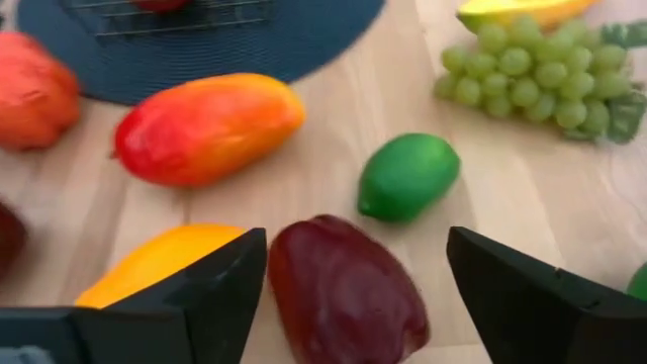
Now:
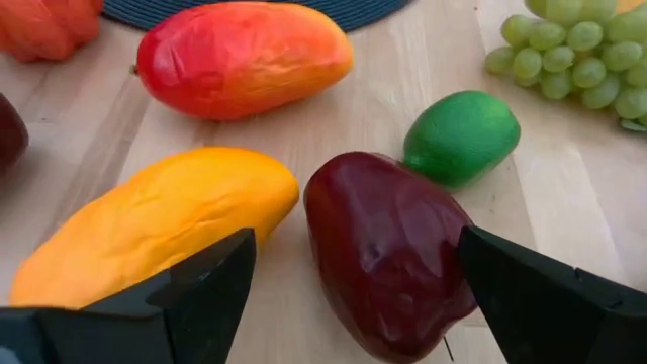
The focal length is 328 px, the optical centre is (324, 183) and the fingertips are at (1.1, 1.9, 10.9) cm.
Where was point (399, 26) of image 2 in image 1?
[352, 62]
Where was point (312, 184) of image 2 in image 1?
[274, 248]
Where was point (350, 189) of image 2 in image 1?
[304, 258]
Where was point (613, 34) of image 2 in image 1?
[539, 55]
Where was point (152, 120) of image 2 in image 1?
[136, 189]
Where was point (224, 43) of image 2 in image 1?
[184, 128]
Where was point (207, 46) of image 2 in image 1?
[169, 132]
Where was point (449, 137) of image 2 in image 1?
[391, 183]
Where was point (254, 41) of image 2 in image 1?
[209, 121]
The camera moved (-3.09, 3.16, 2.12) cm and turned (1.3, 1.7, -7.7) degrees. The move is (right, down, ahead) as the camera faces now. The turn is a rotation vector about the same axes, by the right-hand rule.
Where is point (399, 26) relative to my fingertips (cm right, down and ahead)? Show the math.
Match in image 1: (352, 62)
Lens distortion: small
Corrected for the turn = (352, 62) rotated by (-1.3, -1.7, 7.7) degrees = (357, 75)
Shift in y = 75 - 26 = 49 px
Pixels from centre = 75 - 183 = -108 px
Depth = (focal length * move down - pixels from centre * move ahead) / shift = (328 * 3.16 - (-108) * 2.12) / 49 = (1036.48 - (-228.96)) / 49 = 1265.44 / 49 = 25.8 cm
Right of the camera = (x - centre x) * depth / focal length = (399 - 324) * 25.8 / 328 = 5.9 cm
Down from the camera = (y - centre y) * depth / focal length = (26 - 183) * 25.8 / 328 = -12.3 cm
From the fingertips = (right, down, depth) - fingertips = (5.9, -12.3, 25.8) - (1.1, 1.9, 10.9) = (4.8, -14.2, 14.9) cm
Is that point where the fingertips would close? no
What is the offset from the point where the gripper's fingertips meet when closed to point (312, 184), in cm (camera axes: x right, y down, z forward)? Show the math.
Match in image 1: (274, 248)
Lens distortion: small
Corrected for the turn = (274, 248) rotated by (-1.3, -1.7, 7.7) degrees = (255, 248)
Shift in y = 248 - 184 = 64 px
Pixels from centre = 248 - 183 = 65 px
Depth = (focal length * move down - pixels from centre * move ahead) / shift = (328 * 3.16 - 65 * 2.12) / 64 = (1036.48 - 137.8) / 64 = 898.68 / 64 = 14.0 cm
Right of the camera = (x - centre x) * depth / focal length = (312 - 324) * 14.0 / 328 = -0.5 cm
Down from the camera = (y - centre y) * depth / focal length = (184 - 183) * 14.0 / 328 = 0.0 cm
From the fingertips = (right, down, depth) - fingertips = (-0.5, 0.0, 14.0) - (1.1, 1.9, 10.9) = (-1.6, -1.9, 3.1) cm
Is that point where the fingertips would close? no
